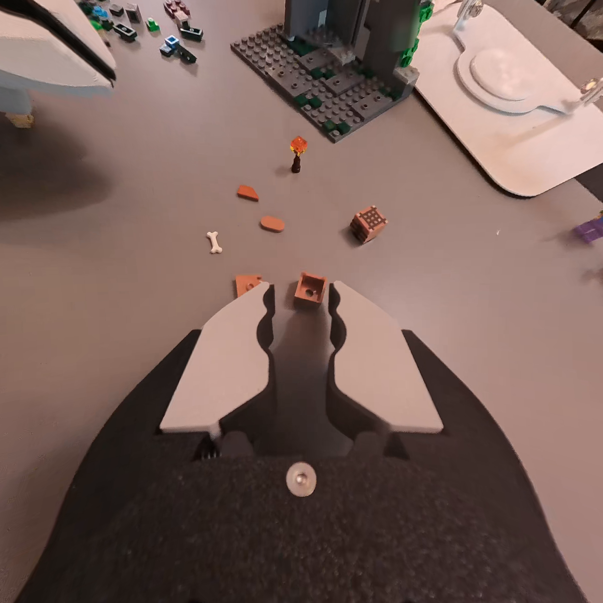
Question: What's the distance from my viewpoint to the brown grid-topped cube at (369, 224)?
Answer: 16.0 cm

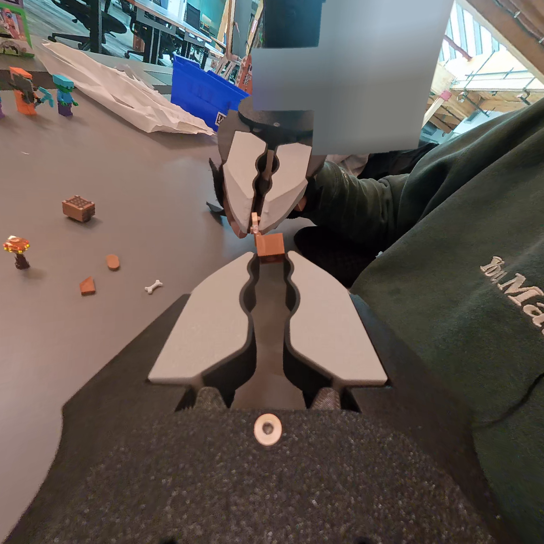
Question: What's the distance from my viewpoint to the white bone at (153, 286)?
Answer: 19.2 cm

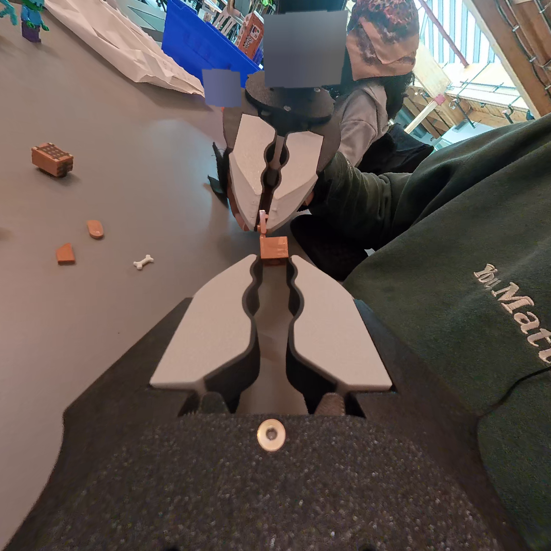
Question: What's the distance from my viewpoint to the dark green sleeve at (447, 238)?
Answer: 25.6 cm

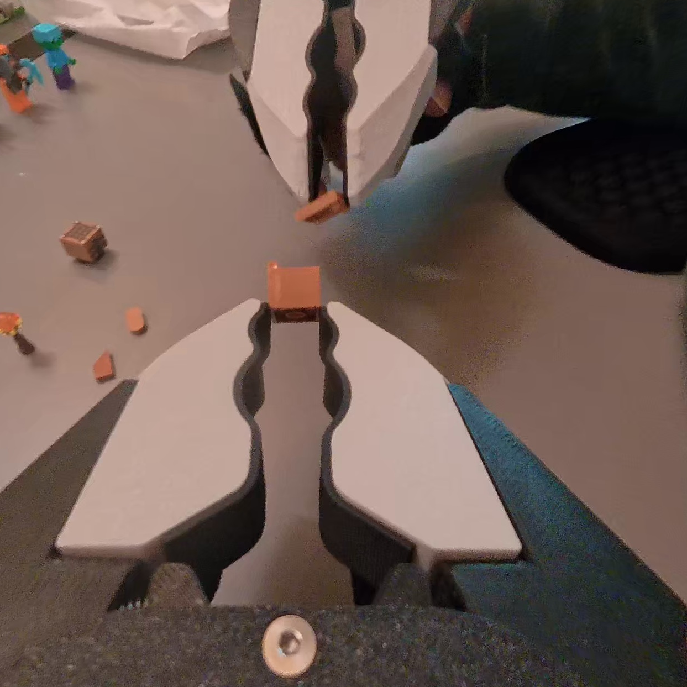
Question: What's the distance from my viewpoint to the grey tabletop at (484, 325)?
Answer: 23.4 cm

